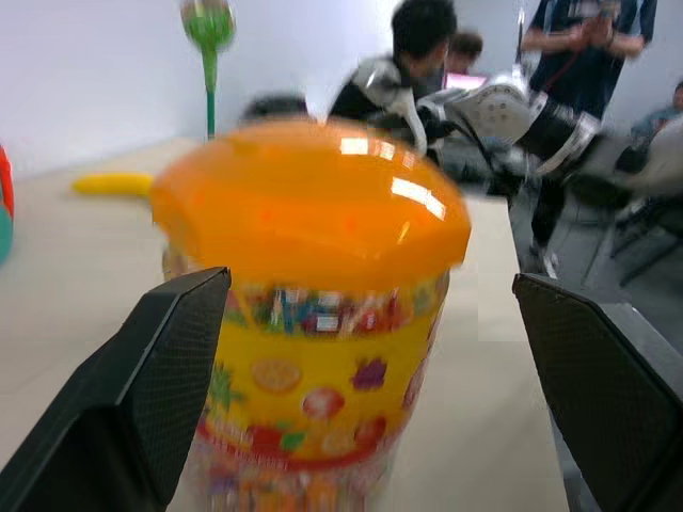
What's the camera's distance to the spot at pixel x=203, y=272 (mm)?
96 mm
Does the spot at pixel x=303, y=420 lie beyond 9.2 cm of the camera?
Yes
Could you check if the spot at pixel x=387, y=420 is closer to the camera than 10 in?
Yes
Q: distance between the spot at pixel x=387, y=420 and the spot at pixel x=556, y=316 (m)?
0.113 m
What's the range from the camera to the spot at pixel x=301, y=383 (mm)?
150 mm
